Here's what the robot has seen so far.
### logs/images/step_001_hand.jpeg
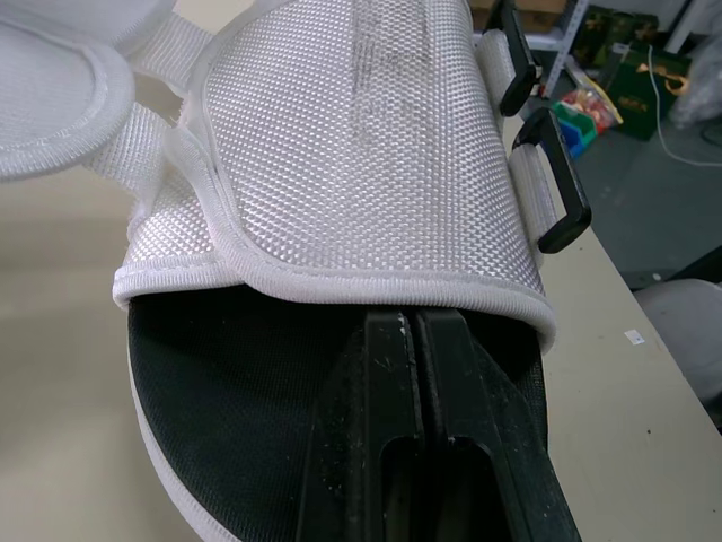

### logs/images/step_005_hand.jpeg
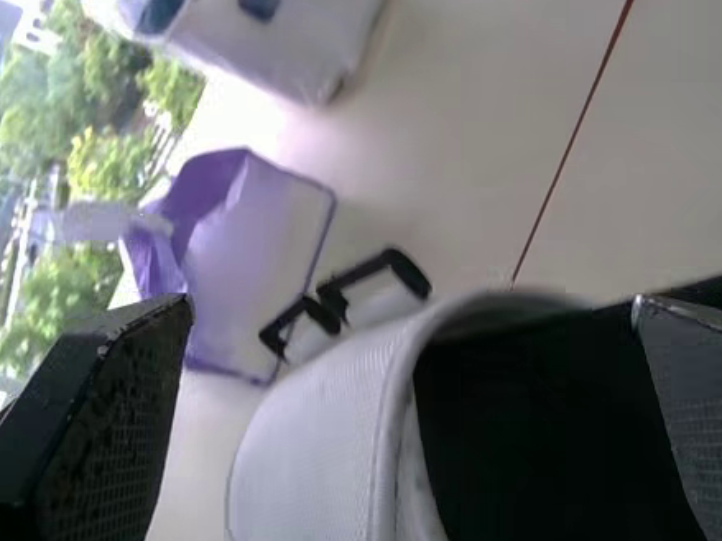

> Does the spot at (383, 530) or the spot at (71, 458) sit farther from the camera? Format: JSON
{"answer": "spot at (383, 530)"}
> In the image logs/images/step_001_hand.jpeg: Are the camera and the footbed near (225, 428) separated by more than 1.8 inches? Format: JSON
{"answer": true}
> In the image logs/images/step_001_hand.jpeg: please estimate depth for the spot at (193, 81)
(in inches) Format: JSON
{"answer_in": 4.9}
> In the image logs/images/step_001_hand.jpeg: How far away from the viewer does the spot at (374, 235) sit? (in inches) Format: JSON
{"answer_in": 3.5}
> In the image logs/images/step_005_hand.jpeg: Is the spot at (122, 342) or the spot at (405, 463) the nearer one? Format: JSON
{"answer": "spot at (122, 342)"}
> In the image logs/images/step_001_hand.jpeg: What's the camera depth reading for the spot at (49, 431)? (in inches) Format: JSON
{"answer_in": 4.4}
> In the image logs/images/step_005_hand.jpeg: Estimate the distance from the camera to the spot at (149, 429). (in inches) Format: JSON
{"answer_in": 2.8}
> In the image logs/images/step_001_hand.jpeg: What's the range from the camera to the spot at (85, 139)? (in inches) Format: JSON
{"answer_in": 3.7}
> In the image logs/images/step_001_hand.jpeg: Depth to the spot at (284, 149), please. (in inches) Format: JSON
{"answer_in": 4.1}
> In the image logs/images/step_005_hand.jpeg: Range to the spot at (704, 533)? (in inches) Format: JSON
{"answer_in": 3.0}
